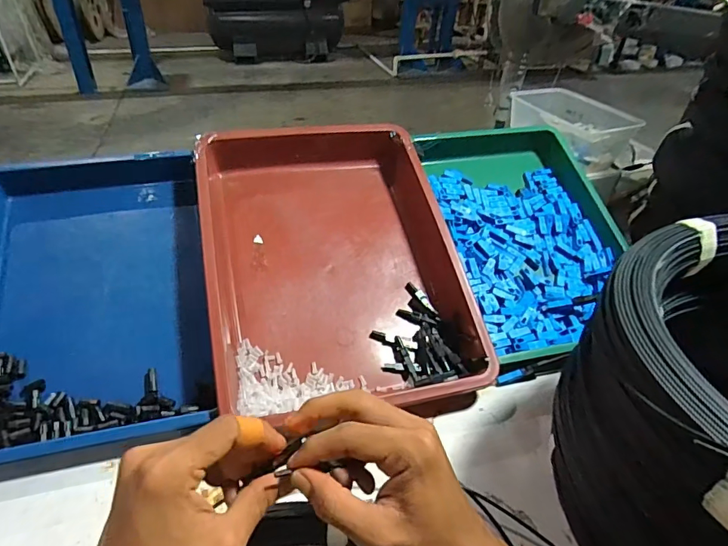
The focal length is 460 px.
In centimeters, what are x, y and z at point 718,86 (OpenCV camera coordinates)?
(38.1, -20.1, 52.2)

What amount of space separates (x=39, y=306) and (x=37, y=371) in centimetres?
6.8

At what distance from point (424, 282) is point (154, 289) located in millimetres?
301

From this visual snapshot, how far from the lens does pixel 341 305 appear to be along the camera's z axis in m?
0.507

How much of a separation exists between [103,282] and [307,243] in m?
0.226

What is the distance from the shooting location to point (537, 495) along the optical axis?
1.280ft

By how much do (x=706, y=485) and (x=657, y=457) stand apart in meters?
0.028

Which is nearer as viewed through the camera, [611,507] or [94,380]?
[611,507]

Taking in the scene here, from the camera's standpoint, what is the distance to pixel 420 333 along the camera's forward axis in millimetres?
497

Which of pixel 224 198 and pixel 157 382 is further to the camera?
pixel 224 198

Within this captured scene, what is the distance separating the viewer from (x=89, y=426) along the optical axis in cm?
39.0

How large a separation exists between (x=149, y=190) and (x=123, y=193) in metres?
0.029

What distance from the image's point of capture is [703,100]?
551 millimetres

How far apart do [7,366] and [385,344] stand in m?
0.366

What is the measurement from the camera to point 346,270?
0.529 metres

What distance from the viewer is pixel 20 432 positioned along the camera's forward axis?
1.228 ft

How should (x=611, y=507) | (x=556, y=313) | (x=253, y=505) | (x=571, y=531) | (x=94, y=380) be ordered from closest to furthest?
(x=253, y=505) < (x=611, y=507) < (x=571, y=531) < (x=94, y=380) < (x=556, y=313)

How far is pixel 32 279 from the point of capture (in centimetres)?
44.7

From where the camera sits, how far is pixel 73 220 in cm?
48.6

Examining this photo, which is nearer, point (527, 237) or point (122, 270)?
point (122, 270)

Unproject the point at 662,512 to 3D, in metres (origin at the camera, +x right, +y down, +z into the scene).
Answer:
(0.164, 0.133, 0.264)

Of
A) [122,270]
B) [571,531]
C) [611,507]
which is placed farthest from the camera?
[122,270]

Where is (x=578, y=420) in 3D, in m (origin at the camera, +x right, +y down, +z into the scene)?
(0.150, 0.105, 0.334)
